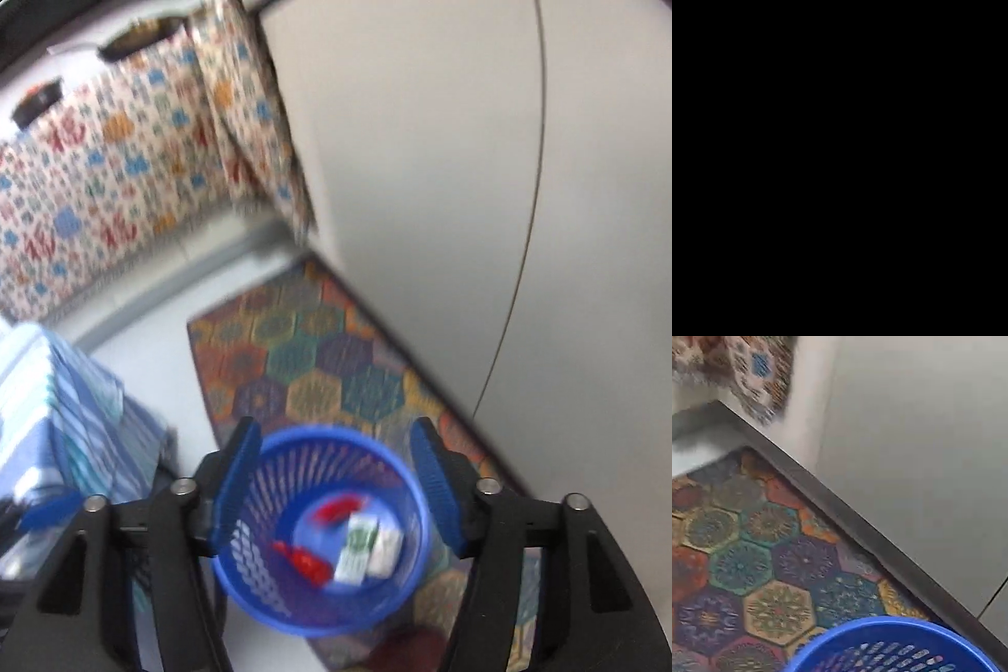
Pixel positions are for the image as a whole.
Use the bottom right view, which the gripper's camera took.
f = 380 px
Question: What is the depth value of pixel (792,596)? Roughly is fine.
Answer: Approximately 669 mm.

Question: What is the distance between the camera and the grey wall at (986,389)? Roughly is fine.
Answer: Approximately 417 mm.

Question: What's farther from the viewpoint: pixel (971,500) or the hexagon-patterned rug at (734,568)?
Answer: The hexagon-patterned rug at (734,568).

